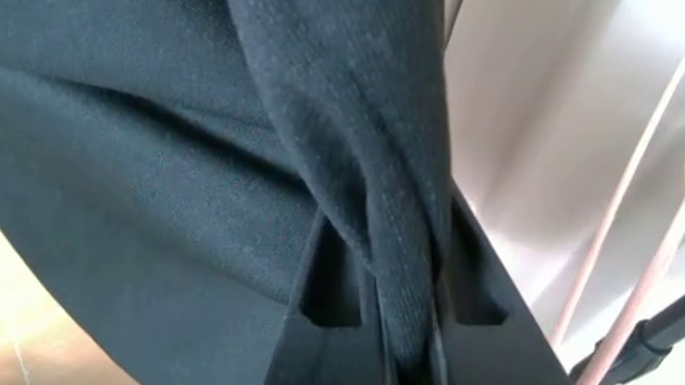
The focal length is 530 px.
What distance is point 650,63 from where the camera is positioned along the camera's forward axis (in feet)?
1.854

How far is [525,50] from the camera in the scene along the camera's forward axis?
0.732 metres

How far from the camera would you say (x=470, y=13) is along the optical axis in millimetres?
725

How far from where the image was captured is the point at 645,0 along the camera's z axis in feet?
1.705

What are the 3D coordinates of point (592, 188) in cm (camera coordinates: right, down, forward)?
(35.9, -0.5, 73.7)

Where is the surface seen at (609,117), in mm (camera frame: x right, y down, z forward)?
(335, -94, 640)

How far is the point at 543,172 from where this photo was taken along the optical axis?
2.461 ft

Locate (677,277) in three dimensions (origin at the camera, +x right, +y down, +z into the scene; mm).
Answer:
(414, 105, 628)

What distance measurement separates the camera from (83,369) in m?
1.121

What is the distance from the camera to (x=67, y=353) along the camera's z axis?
44.73 inches

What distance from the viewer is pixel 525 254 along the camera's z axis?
90.4cm

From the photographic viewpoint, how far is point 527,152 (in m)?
0.739
